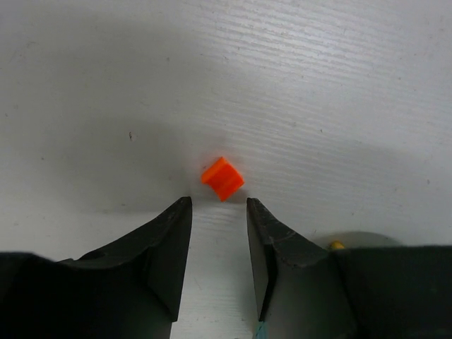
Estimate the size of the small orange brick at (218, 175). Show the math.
Real size: about 1.9 cm
Edges: (209, 166), (235, 192)
Size in the image = sqrt((235 - 209)^2 + (192 - 166)^2) = 37 px
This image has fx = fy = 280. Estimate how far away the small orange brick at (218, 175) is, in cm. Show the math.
Distance from the camera = focal length * real size / size in the image = 280 * 1.9 / 37 = 14.4 cm
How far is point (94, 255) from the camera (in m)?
0.074
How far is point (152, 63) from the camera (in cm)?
12.2
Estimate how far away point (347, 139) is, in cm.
14.8
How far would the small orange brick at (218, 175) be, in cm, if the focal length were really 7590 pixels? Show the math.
Distance from the camera = focal length * real size / size in the image = 7590 * 1.9 / 37 = 389.8 cm
